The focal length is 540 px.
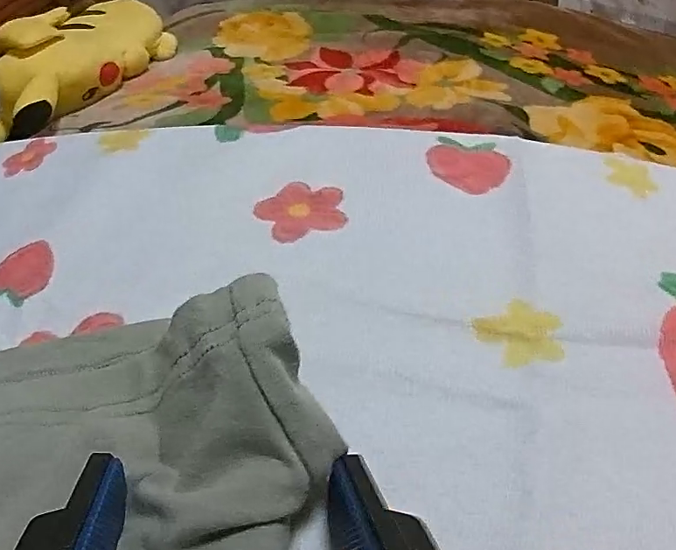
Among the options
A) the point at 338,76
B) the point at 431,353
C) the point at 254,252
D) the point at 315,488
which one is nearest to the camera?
the point at 315,488

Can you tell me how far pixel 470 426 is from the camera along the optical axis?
0.133m

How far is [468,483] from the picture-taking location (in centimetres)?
12.3

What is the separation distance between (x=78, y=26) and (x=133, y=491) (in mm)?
1006

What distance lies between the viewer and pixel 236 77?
927 millimetres

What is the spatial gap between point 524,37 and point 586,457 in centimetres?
109.2

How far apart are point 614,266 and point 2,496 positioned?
0.643 ft

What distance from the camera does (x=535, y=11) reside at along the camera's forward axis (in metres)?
1.075

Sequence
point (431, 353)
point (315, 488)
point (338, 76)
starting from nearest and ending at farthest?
point (315, 488), point (431, 353), point (338, 76)

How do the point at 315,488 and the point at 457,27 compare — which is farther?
the point at 457,27

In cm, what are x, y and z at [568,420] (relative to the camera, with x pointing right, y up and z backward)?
(6.2, -3.5, -13.2)

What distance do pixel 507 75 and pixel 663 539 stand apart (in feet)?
3.061

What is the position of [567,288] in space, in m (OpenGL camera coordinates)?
(0.072, -0.003, -0.162)

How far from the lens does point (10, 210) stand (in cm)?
23.5

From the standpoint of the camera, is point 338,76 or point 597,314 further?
point 338,76

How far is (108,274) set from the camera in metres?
0.189

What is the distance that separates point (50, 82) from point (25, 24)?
7.05 inches

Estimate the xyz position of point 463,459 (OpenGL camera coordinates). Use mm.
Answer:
(32, -44, -127)

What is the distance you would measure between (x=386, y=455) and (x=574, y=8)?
1874mm

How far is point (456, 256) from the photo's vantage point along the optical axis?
0.573 ft

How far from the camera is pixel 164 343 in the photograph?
0.147m

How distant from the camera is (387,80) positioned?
0.912m

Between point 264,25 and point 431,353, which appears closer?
point 431,353
